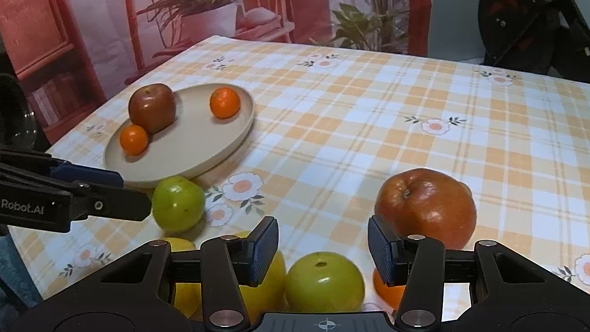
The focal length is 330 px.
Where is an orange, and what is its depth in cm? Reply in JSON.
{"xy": [225, 102], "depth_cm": 38.1}
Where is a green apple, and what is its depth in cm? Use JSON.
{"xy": [324, 281], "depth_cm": 17.1}
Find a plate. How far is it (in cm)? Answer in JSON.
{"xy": [198, 141], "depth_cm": 36.3}
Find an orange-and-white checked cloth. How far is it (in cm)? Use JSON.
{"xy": [574, 177], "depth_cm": 24.9}
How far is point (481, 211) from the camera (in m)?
0.24
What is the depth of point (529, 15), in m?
1.01
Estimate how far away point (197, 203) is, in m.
0.25
